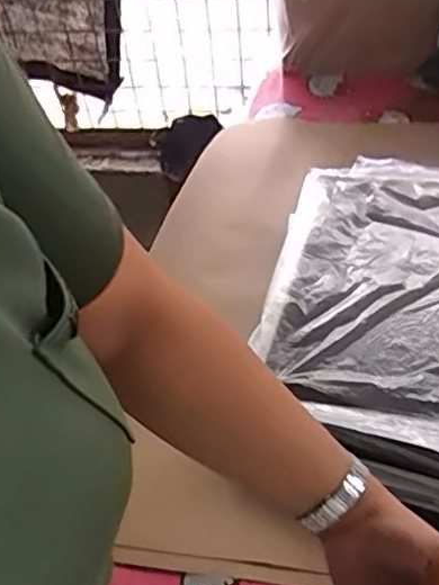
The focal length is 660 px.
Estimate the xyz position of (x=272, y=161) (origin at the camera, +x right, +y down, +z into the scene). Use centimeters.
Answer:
(8.1, -18.6, 104.6)

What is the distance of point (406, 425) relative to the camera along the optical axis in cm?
59.4

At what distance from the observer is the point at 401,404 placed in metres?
0.610

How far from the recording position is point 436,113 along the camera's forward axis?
3.727ft

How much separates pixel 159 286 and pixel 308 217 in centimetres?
44.8

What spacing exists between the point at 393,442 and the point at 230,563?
0.188 metres

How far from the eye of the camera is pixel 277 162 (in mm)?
1037

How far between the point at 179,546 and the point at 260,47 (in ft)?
3.093

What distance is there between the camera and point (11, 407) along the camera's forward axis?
23.3 cm

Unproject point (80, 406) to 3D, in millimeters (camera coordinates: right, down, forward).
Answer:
(-56, 47, 264)

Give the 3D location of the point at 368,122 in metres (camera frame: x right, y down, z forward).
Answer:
(0.233, -0.254, 1.095)

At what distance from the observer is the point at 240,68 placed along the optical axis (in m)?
1.309

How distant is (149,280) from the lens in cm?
41.6

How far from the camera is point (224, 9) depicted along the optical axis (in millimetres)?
1268

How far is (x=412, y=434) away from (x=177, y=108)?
985 millimetres

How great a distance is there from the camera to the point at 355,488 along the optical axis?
0.449m

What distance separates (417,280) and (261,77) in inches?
27.89

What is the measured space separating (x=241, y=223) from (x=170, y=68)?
51.5cm
